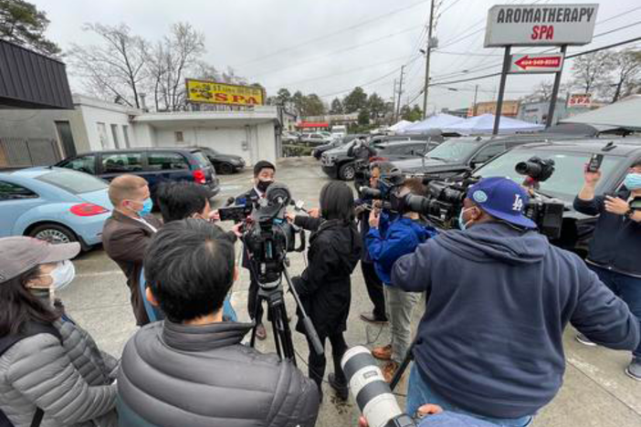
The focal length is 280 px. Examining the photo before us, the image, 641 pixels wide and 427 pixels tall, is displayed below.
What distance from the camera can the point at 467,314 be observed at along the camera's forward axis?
1.11 metres

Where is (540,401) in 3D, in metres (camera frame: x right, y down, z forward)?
(0.86, 0.74, 1.12)

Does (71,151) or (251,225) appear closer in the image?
(251,225)

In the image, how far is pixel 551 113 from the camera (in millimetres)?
10664

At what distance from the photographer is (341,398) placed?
218 cm

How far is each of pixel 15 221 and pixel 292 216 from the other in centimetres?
476

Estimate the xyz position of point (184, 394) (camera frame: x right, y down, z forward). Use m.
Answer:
(-0.35, 0.47, 0.73)

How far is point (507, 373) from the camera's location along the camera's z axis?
3.55 ft

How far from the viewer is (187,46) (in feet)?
94.0

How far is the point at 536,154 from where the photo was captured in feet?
12.9

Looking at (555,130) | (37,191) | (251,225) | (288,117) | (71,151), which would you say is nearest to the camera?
(251,225)

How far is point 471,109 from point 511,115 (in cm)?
635

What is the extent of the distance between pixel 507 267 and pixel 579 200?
1.93 m

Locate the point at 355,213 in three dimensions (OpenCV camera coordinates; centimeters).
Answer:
(25, 0, 202)

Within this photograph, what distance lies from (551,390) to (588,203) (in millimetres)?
1867

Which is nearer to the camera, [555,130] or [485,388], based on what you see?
[485,388]

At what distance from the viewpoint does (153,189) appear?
7.10 meters

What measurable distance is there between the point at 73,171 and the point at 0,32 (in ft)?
64.5

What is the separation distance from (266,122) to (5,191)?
13656 millimetres

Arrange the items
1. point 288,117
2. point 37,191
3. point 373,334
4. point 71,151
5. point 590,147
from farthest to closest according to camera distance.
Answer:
point 288,117 → point 71,151 → point 37,191 → point 590,147 → point 373,334

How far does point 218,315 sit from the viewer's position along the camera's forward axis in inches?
36.0

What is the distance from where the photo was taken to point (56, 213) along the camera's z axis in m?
4.23

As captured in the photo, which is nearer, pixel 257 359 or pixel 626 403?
pixel 257 359
